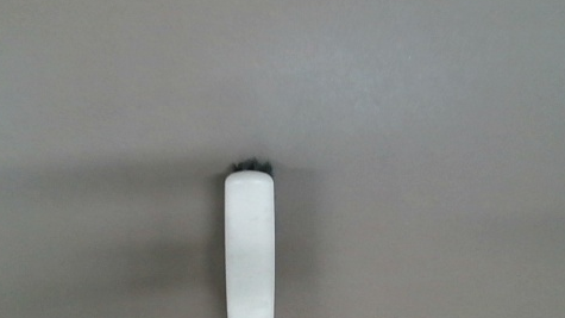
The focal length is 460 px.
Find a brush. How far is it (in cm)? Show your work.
Position in the image: (249, 186)
Edge pixels: (227, 304), (272, 304)
Size in pixels = 272 − 227 = 45 px
Actual size ≈ 3.7 cm
Distance from the camera = focal length × actual size / size in pixels = 460 × 3.7 / 45 = 37.8 cm
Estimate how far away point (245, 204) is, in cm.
37.0
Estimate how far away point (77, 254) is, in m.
0.410
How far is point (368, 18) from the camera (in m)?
0.387
